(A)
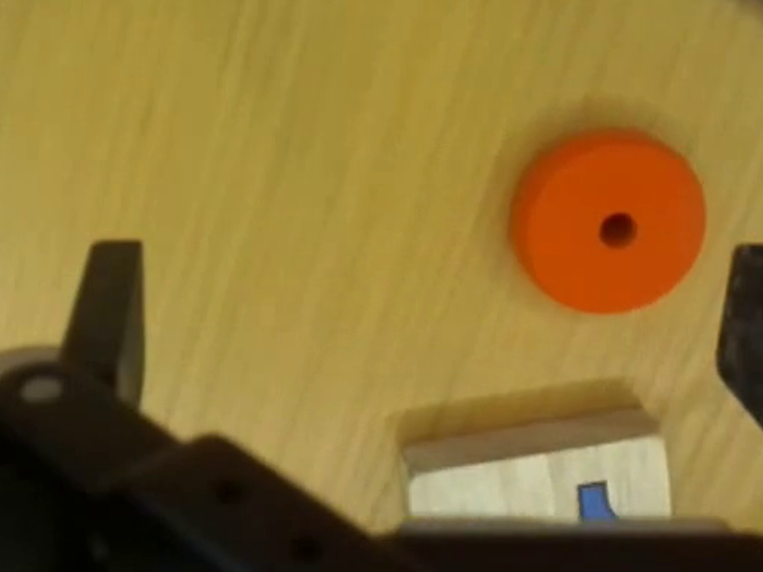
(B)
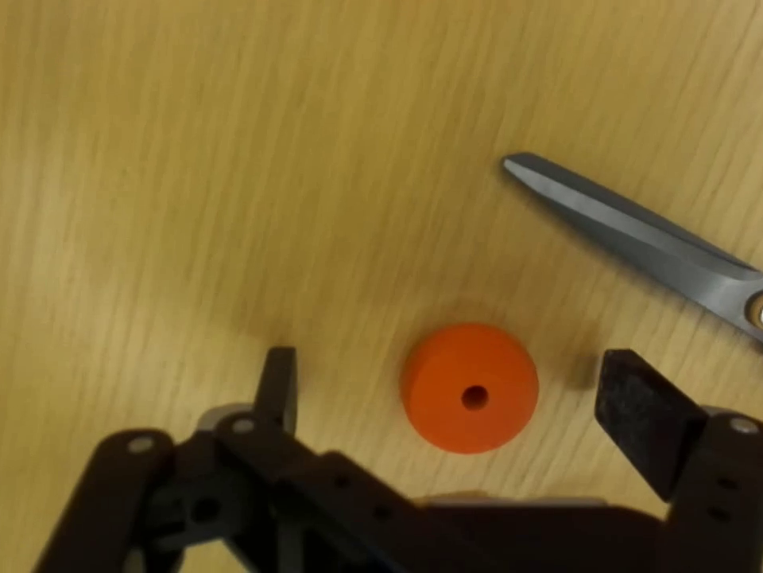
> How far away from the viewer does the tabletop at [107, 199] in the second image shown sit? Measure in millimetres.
From the lens, the tabletop at [107, 199] in the second image shown is about 145 millimetres away.
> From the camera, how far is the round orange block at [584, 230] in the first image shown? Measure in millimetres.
Along the camera's viewing axis, the round orange block at [584, 230] in the first image shown is 210 millimetres out.
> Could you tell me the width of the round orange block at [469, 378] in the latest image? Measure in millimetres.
To fit around the round orange block at [469, 378] in the latest image, the fingers should spread 36 millimetres.
